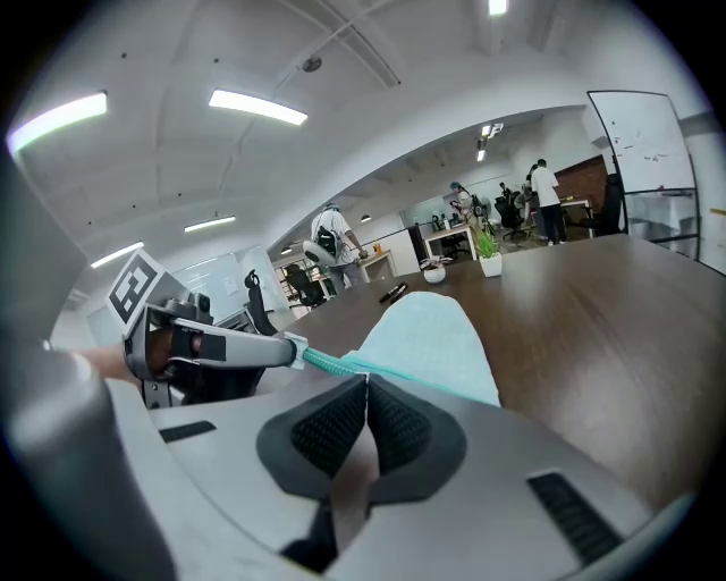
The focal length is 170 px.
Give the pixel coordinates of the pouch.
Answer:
(429,335)

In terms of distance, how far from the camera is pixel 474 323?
24.4cm

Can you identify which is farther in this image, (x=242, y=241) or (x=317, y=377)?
(x=242, y=241)

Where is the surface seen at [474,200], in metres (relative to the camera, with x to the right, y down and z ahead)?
(1.896, -1.618, 2.546)

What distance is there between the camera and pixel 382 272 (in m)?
3.12

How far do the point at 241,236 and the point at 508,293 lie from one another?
603.4cm

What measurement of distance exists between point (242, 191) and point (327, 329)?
5080 millimetres

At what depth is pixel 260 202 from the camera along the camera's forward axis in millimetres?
4265

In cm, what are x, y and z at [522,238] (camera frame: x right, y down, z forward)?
(354.6, -120.6, 305.4)

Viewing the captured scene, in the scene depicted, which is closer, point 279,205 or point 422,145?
point 422,145

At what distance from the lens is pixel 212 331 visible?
4.13 inches

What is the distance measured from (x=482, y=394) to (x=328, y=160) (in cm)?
385.2

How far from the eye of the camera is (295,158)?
10.125ft

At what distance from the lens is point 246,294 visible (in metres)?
4.39

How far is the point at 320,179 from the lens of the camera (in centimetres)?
306.4

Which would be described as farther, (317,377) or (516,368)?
(317,377)

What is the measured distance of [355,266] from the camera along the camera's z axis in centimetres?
213.8

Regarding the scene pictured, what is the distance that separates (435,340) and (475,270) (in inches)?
14.49
